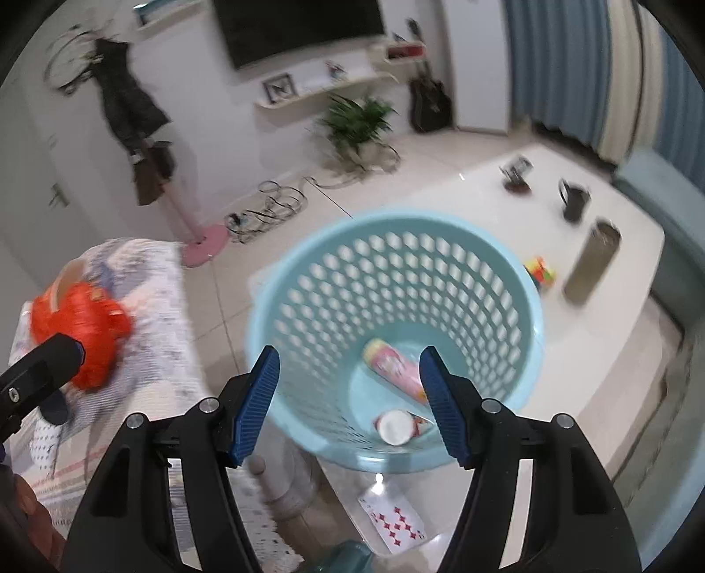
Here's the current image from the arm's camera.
viewer distance to the surface at (357, 144)	1.55 metres
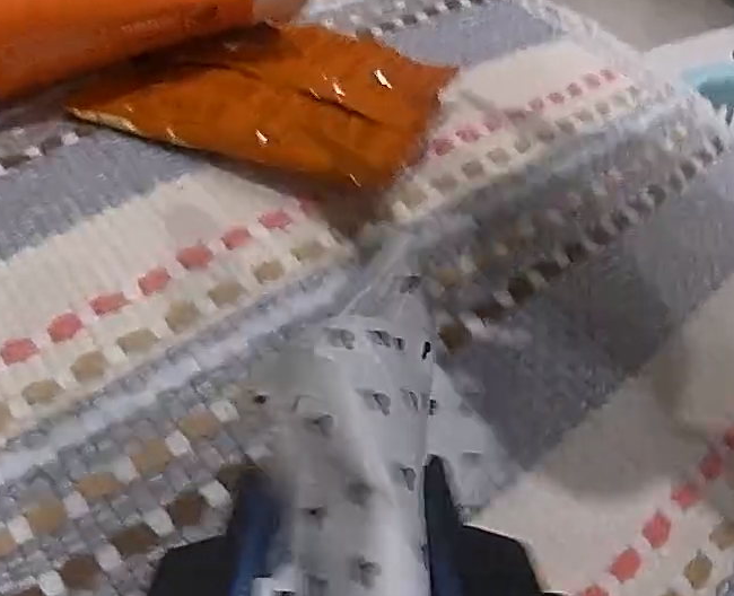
viewer distance to the surface at (364, 464)	0.10 metres
